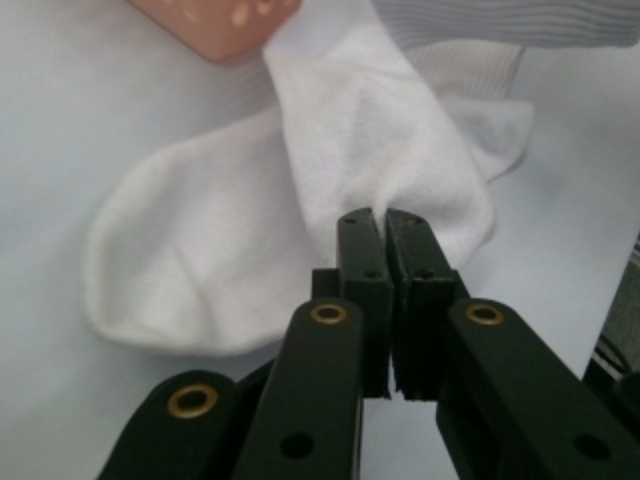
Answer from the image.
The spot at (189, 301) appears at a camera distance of 12.5 centimetres.
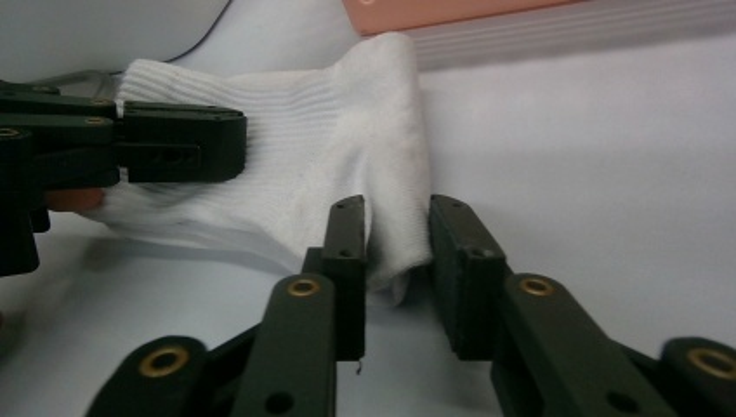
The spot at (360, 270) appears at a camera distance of 7.0 centimetres.
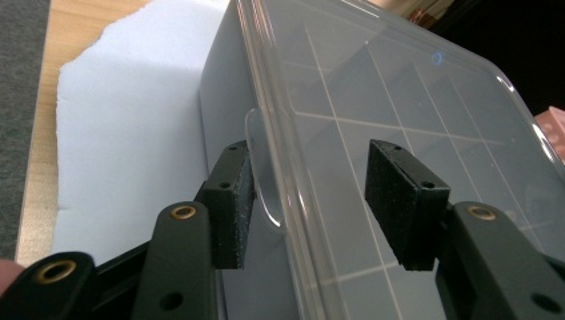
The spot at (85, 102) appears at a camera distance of 15.5 centimetres.
